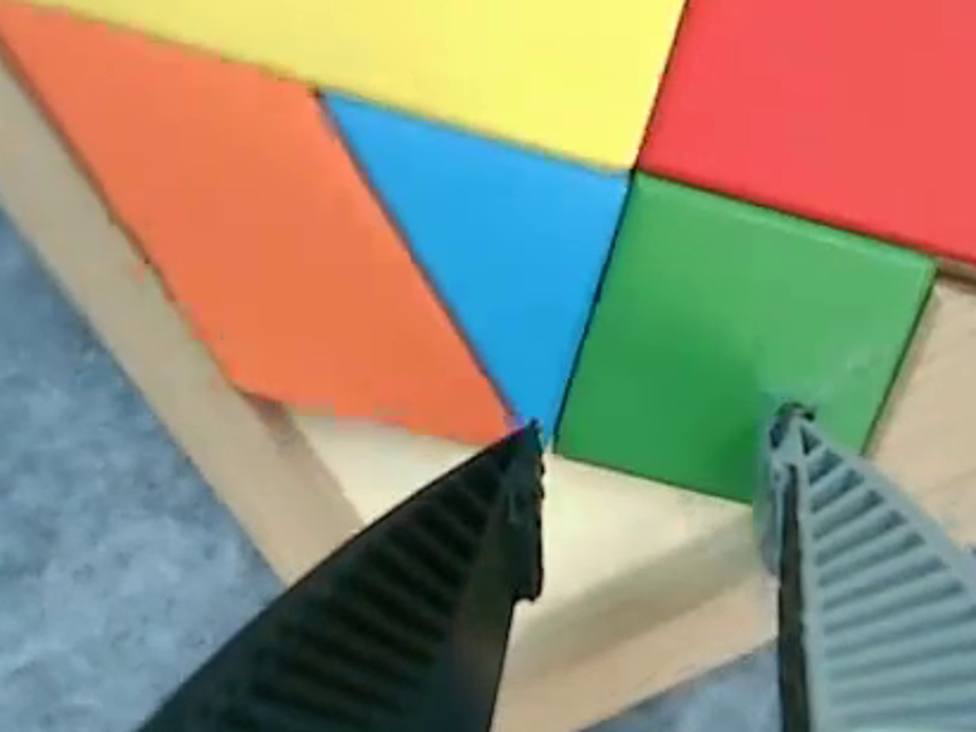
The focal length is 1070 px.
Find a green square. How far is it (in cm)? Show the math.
Pixel: (732, 338)
Opposite edges: (592, 311), (888, 396)
Apparent span = √((888 − 592)² + (396 − 311)²) = 308 px
Real span ≈ 3.6 cm
Distance from the camera = focal length × real span ÷ apparent span = 1070 × 3.6 ÷ 308 = 12.5 cm
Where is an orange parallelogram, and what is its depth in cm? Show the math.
Pixel: (248, 231)
Opposite edges: (159, 272), (346, 145)
Apparent span = √((346 − 159)² + (272 − 145)²) = 226 px
Real span ≈ 2.6 cm
Distance from the camera = focal length × real span ÷ apparent span = 1070 × 2.6 ÷ 226 = 12.3 cm
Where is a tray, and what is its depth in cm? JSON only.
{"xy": [86, 207], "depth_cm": 11.8}
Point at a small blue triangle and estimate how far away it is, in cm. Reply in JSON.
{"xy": [495, 241], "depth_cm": 11.9}
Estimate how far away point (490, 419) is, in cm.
12.7
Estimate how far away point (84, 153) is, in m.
0.116
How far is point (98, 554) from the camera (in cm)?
14.0
